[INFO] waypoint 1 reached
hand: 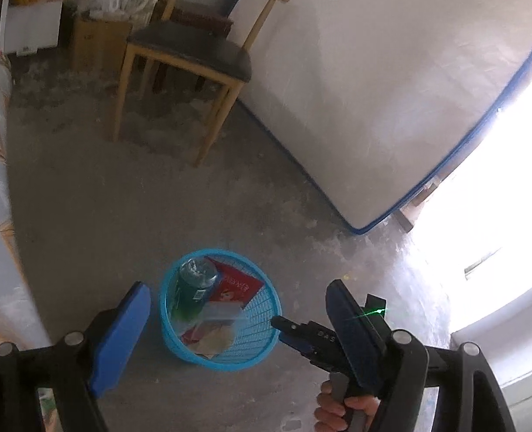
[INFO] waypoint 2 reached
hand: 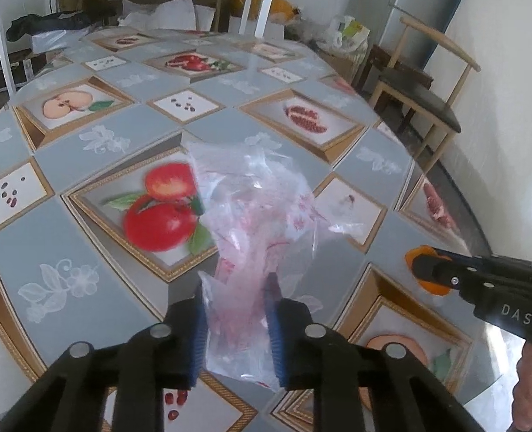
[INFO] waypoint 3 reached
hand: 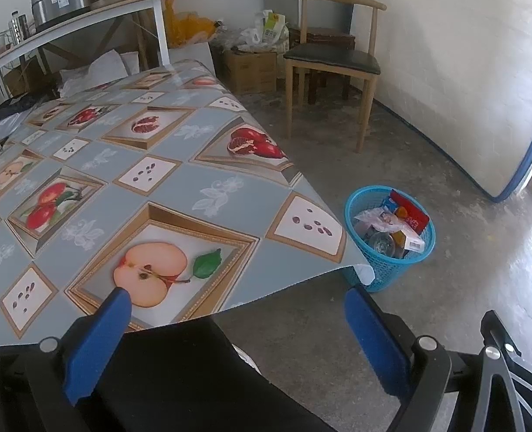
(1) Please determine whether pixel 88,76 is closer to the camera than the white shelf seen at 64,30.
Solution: No
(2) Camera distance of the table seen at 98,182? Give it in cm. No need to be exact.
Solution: Roughly 30 cm.
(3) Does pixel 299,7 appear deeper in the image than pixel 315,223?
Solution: Yes
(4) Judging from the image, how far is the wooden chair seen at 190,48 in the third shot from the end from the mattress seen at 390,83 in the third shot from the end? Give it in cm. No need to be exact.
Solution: Best guess: 81 cm.
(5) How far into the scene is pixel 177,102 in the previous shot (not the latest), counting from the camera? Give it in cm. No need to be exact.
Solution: About 28 cm from the camera.
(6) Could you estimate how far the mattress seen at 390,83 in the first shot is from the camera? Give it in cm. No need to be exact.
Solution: It's 95 cm away.
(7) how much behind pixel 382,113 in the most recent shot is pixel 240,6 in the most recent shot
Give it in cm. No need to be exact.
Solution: 28 cm farther.
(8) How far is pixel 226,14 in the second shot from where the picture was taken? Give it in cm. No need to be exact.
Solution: 131 cm or so.
